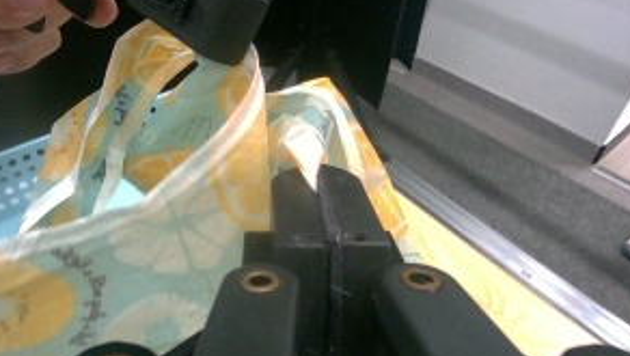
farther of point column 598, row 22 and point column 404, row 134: point column 404, row 134
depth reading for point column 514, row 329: 47 centimetres
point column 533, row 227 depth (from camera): 141 centimetres
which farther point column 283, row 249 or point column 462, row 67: point column 462, row 67
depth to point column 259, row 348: 6 centimetres
